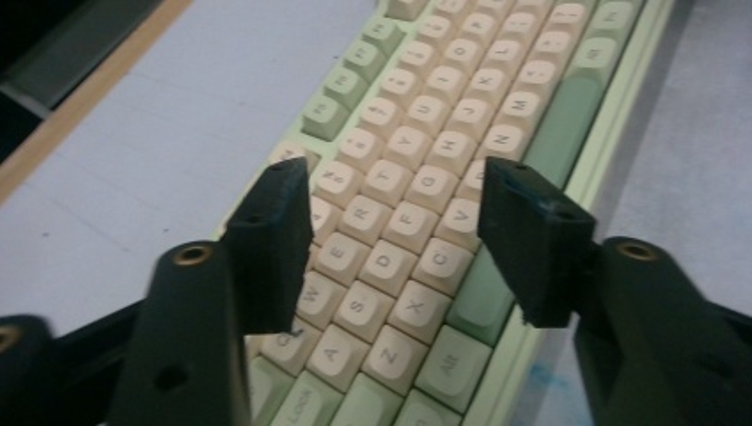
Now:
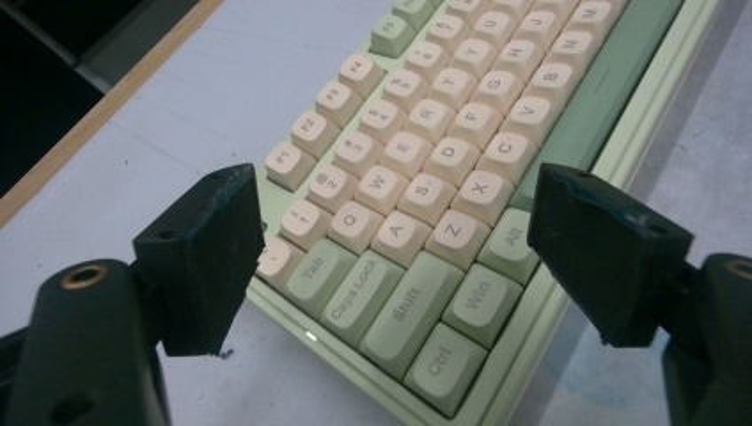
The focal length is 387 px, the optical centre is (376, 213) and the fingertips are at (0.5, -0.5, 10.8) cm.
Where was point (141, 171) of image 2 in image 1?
[64, 246]
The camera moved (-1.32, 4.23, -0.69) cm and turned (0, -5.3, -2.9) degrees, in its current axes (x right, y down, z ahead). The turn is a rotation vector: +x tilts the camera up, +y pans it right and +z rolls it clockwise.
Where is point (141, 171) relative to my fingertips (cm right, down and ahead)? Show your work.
Same point in image 1: (64, 246)
Lens distortion: small
Corrected for the turn = (64, 246) rotated by (0, 5.3, 2.9) degrees = (118, 230)
Disparity in y = 230 − 171 = 59 px
Pixels from centre = 230 − 213 = 17 px
Depth = (focal length × move down − pixels from centre × move ahead) / disparity = (387 × 4.23 − 17 × (-0.69)) / 59 = (1637.01 − (-11.73)) / 59 = 1648.74 / 59 = 27.9 cm
Right of the camera ≈ -17.1 cm
Down from the camera ≈ -3.1 cm
Offset = (right, down, depth) − fingertips = (-17.1, -3.1, 27.9) − (0.5, -0.5, 10.8) = (-17.6, -2.6, 17.1) cm
Between the fingers? no
